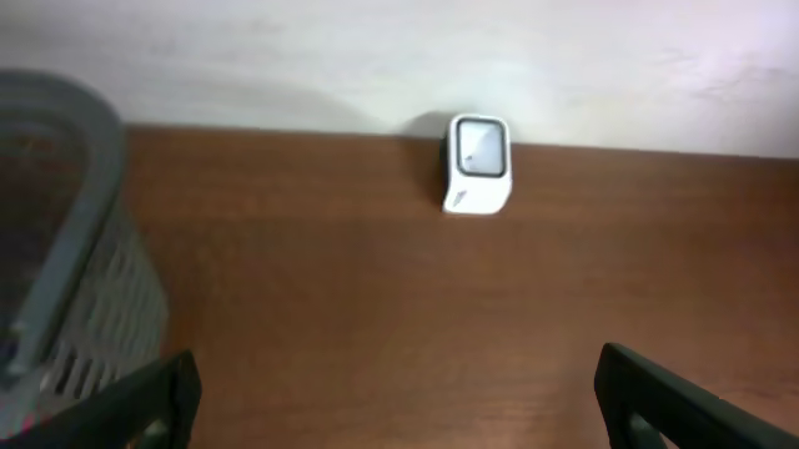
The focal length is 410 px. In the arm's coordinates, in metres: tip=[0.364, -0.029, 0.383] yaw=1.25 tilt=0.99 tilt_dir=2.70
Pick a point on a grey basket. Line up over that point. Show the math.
Grey basket: pixel (51, 307)
Spot straight below the gripper: (330, 438)
Error right in the image ≈ -0.141 m
Error up in the image ≈ 0.038 m
Image right, in the arm's axes = (cos(yaw), sin(yaw)) = (cos(1.25), sin(1.25)) = (0.315, 0.949)
Image up, in the arm's axes = (-sin(yaw), cos(yaw)) = (-0.949, 0.315)
Move = error right × image right + error up × image up = -0.141 × (0.315, 0.949) + 0.038 × (-0.949, 0.315) = (-0.080, -0.122) m
Goal = tip + move = (0.364, -0.029) + (-0.080, -0.122) = (0.284, -0.151) m
Distance to move = √((-0.080)² + (-0.122)²) = 0.146 m
Lined up before the move (within 0.02 m)? 0.146 ≥ 0.02, so no
